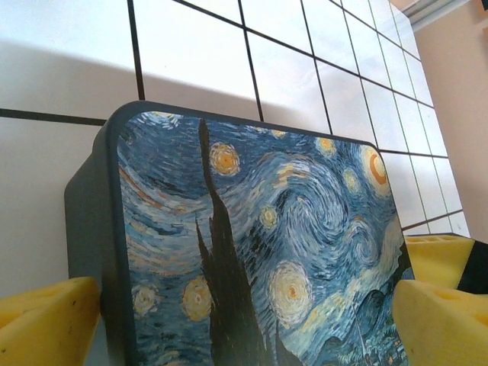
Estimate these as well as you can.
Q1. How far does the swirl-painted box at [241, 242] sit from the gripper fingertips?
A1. About 18 millimeters from the swirl-painted box at [241, 242].

